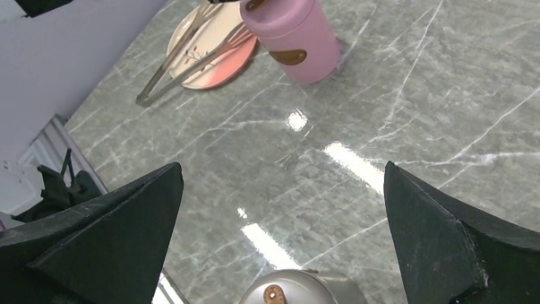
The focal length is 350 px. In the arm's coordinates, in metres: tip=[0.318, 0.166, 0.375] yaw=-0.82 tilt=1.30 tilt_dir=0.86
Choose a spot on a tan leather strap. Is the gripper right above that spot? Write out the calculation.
Tan leather strap: pixel (273, 295)
Spot straight below the gripper: (391, 243)
Error right in the image ≈ -0.094 m
Error up in the image ≈ -0.058 m
Image right, in the arm's axes = (cos(yaw), sin(yaw)) = (cos(-0.82), sin(-0.82)) = (0.682, -0.731)
Image up, in the arm's axes = (-sin(yaw), cos(yaw)) = (0.731, 0.682)
Move = error right × image right + error up × image up = -0.094 × (0.682, -0.731) + (-0.058) × (0.731, 0.682) = (-0.107, 0.029) m
New position = tip + move = (0.318, 0.166) + (-0.107, 0.029) = (0.211, 0.195) m
Distance to move = √((-0.107)² + 0.029²) = 0.111 m
Lined up (within 0.02 m)? 0.111 ≥ 0.02, so no
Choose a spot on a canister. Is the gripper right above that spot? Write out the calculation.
Canister: pixel (287, 20)
Spot straight below the gripper: (391, 243)
Error right in the image ≈ -0.083 m
Error up in the image ≈ 0.263 m
Image right, in the arm's axes = (cos(yaw), sin(yaw)) = (cos(-0.82), sin(-0.82)) = (0.682, -0.731)
Image up, in the arm's axes = (-sin(yaw), cos(yaw)) = (0.731, 0.682)
Move = error right × image right + error up × image up = -0.083 × (0.682, -0.731) + 0.263 × (0.731, 0.682) = (0.136, 0.240) m
New position = tip + move = (0.318, 0.166) + (0.136, 0.240) = (0.454, 0.406) m
Distance to move = √(0.136² + 0.240²) = 0.276 m
Lined up (within 0.02 m)? 0.276 ≥ 0.02, so no
